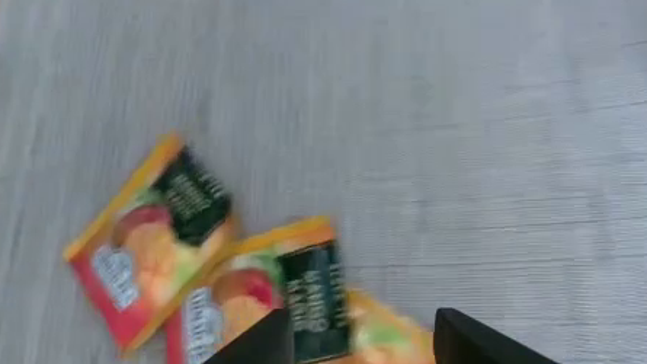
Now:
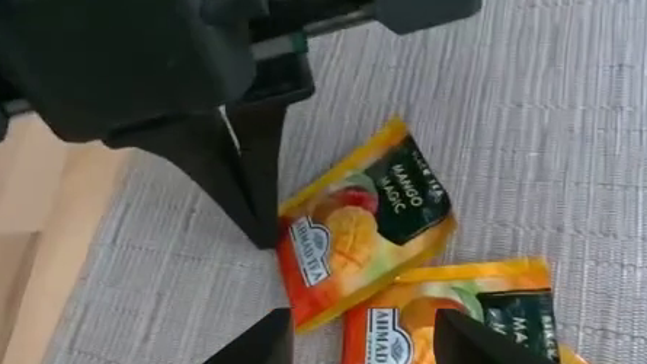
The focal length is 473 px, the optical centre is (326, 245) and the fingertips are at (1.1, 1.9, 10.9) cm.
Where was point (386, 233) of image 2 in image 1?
[183, 239]
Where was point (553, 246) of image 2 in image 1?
[334, 200]
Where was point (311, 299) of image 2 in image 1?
[128, 321]
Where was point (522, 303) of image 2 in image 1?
[316, 258]
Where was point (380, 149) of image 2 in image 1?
[160, 165]
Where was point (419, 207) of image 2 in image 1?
[207, 209]
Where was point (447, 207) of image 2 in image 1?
[229, 203]
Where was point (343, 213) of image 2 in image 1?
[140, 232]
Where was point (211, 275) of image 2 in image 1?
[37, 314]
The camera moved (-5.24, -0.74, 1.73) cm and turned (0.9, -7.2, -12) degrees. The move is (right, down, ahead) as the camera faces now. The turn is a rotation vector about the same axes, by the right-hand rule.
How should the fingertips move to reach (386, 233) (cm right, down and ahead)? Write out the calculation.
In image 1: (183, 239)
Lens distortion: small
Corrected for the turn = (183, 239) rotated by (-0.9, 7.2, 12) degrees = (249, 224)
Shift in x = 249 - 386 = -137 px
Pixels from centre = 249 - 326 = -77 px
Depth = (focal length * move right - pixels from centre * move ahead) / shift = (473 * (-5.24) - (-77) * 1.73) / (-137) = (-2478.52 - (-133.21)) / (-137) = -2345.31 / (-137) = 17.1 cm
Right of the camera = (x - centre x) * depth / focal length = (386 - 326) * 17.1 / 473 = 2.2 cm
Down from the camera = (y - centre y) * depth / focal length = (233 - 245) * 17.1 / 473 = -0.4 cm
Offset = (right, down, depth) - fingertips = (2.2, -0.4, 17.1) - (1.1, 1.9, 10.9) = (1.1, -2.3, 6.2) cm
Would closing now pinch that exact spot? no
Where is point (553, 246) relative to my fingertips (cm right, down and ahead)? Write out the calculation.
In image 1: (334, 200)
Lens distortion: small
Corrected for the turn = (334, 200) rotated by (-0.9, 7.2, 12) degrees = (402, 216)
Shift in x = 402 - 553 = -151 px
Pixels from centre = 402 - 326 = 76 px
Depth = (focal length * move right - pixels from centre * move ahead) / shift = (473 * (-5.24) - 76 * 1.73) / (-151) = (-2478.52 - 131.48) / (-151) = -2610 / (-151) = 17.3 cm
Right of the camera = (x - centre x) * depth / focal length = (553 - 326) * 17.3 / 473 = 8.3 cm
Down from the camera = (y - centre y) * depth / focal length = (246 - 245) * 17.3 / 473 = 0.0 cm
Offset = (right, down, depth) - fingertips = (8.3, 0.0, 17.3) - (1.1, 1.9, 10.9) = (7.2, -1.9, 6.4) cm
Would closing now pinch that exact spot? no
